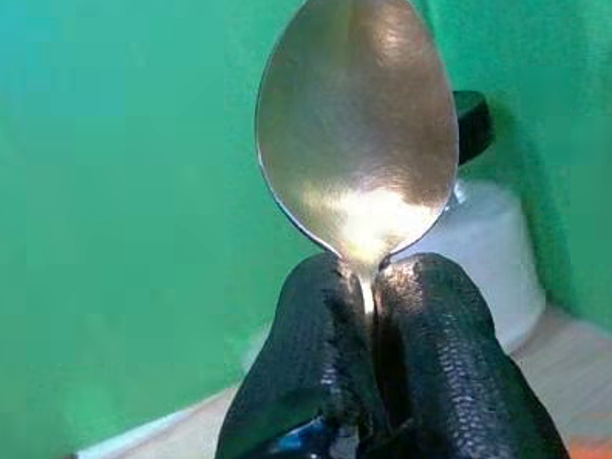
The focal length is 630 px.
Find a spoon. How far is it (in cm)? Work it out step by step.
Pixel: (357, 170)
Edge pixels: (283, 31), (439, 217)
Span in pixels = √((439 − 283)² + (217 − 31)²) = 243 px
Actual span ≈ 4.6 cm
Distance = focal length × actual span / span in pixels = 630 × 4.6 / 243 = 11.9 cm
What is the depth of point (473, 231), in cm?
36.2
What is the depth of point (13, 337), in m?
0.434
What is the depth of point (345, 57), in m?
0.119
